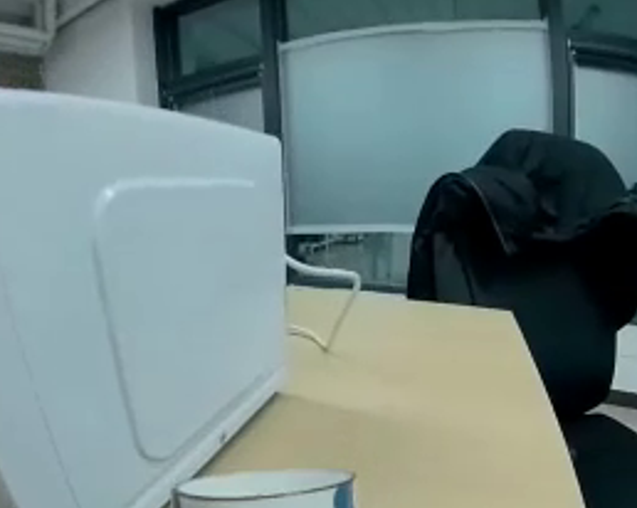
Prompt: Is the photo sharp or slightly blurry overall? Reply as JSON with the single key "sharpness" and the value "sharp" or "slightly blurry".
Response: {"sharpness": "slightly blurry"}

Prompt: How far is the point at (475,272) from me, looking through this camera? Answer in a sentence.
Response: Relative to the camera, the point at (475,272) sits at a depth of 84.1 cm.

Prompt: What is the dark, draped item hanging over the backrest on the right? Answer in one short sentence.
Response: It is a black jacket or coat.

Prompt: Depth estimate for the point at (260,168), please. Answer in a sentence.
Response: The range from the camera to the point at (260,168) is 32.2 cm.

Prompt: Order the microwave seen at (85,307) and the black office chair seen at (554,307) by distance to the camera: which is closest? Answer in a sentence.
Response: In the depth comparison of the microwave seen at (85,307) and the black office chair seen at (554,307), the closer one is the microwave.

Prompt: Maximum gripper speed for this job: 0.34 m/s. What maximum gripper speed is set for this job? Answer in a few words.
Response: 0.34 m/s

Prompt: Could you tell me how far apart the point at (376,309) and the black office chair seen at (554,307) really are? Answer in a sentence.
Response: The estimated distance from the black office chair seen at (554,307) to the point at (376,309) is 47.4 cm.

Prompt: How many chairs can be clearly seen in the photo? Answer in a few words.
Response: One chair

